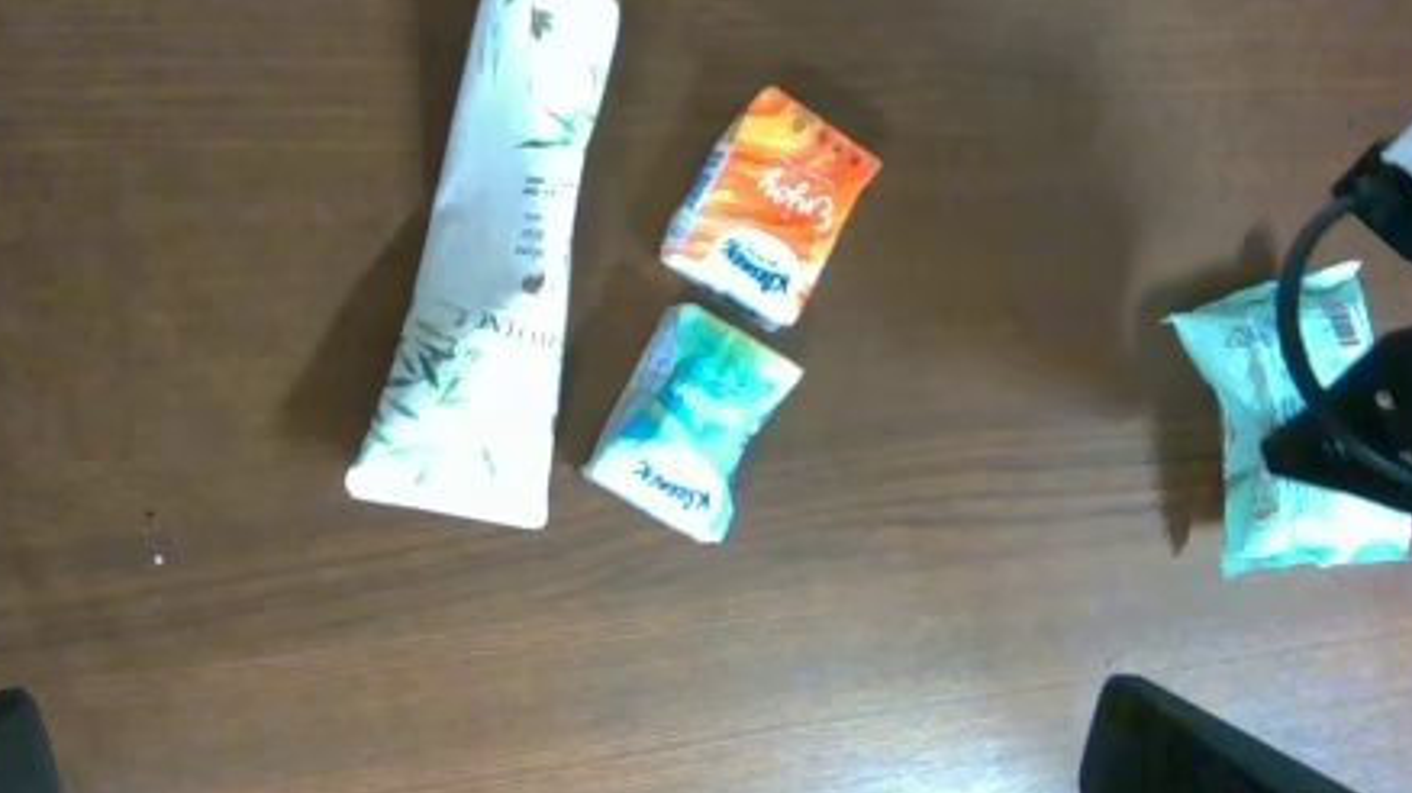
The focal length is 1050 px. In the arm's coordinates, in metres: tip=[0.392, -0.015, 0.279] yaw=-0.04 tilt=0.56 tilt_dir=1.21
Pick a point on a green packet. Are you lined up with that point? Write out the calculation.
Green packet: pixel (714, 381)
Spot straight below the gripper: (416, 524)
Gap right in the picture ≈ 0.100 m
Gap up in the picture ≈ 0.051 m
Picture right, in the arm's axes = (cos(yaw), sin(yaw)) = (cos(-0.04), sin(-0.04)) = (0.999, -0.040)
Picture up, in the arm's axes = (-sin(yaw), cos(yaw)) = (0.040, 0.999)
Move = gap right × picture right + gap up × picture up = 0.100 × (0.999, -0.040) + 0.051 × (0.040, 0.999) = (0.102, 0.047) m
New position = tip + move = (0.392, -0.015) + (0.102, 0.047) = (0.494, 0.032) m
Distance to move = √(0.102² + 0.047²) = 0.112 m
Lined up (within 0.02 m)? 0.112 ≥ 0.02, so no
